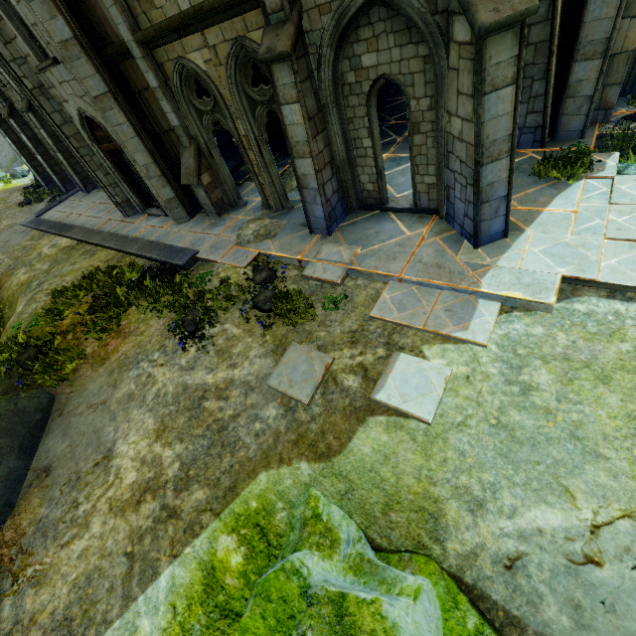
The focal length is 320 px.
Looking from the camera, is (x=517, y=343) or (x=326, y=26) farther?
(x=326, y=26)

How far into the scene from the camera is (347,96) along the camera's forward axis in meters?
6.90

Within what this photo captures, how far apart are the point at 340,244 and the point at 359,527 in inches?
235

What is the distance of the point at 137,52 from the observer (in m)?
8.29

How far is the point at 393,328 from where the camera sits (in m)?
6.18

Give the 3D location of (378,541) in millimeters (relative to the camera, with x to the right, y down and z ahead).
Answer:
(814, 3020, 4305)

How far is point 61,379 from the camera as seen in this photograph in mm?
8117

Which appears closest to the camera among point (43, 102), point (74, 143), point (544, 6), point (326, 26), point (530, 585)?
point (530, 585)

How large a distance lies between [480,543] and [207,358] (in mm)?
5996

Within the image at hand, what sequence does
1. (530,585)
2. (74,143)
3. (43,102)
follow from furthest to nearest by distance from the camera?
1. (74,143)
2. (43,102)
3. (530,585)

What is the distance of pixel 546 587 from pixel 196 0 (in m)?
11.5

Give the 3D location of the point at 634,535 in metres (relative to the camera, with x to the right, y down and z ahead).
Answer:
(3.52, 2.42, 3.54)

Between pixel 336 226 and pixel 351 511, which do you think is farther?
pixel 336 226

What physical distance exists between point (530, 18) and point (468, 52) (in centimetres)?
400

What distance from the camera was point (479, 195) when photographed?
5.92 metres

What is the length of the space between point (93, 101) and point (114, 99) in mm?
623

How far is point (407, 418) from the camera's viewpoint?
4.96m

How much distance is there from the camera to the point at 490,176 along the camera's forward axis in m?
5.76

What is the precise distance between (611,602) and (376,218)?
25.5 ft

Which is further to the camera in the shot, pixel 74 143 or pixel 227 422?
pixel 74 143

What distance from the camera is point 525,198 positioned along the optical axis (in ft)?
24.0

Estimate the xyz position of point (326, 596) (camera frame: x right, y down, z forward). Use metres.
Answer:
(0.09, 2.82, 3.22)

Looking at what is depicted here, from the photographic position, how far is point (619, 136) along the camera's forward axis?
26.4ft
